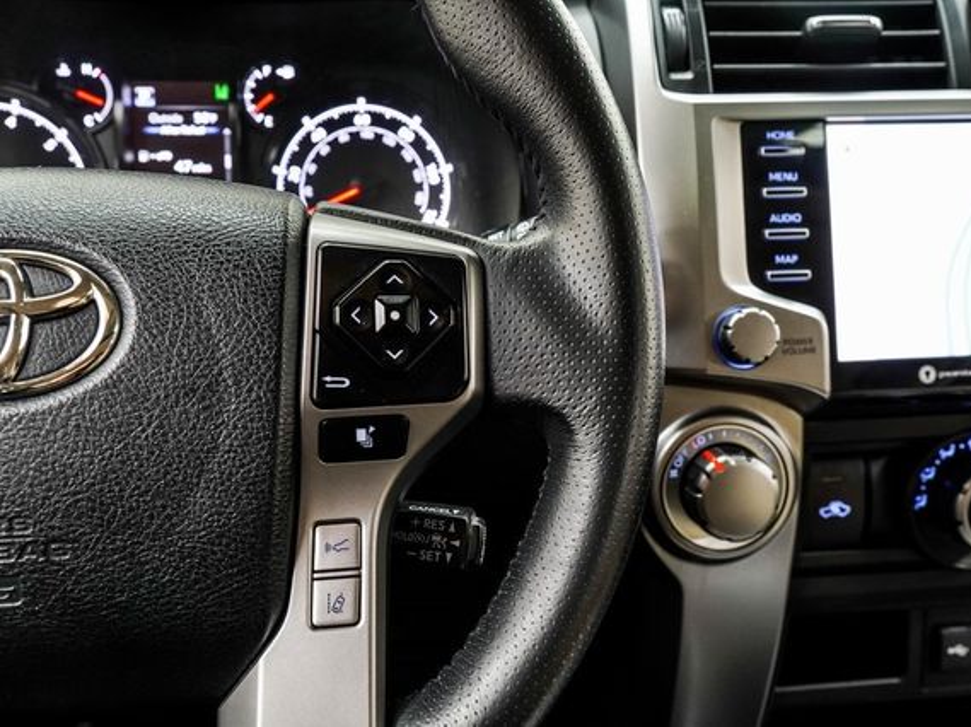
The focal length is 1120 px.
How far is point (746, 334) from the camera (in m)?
0.451
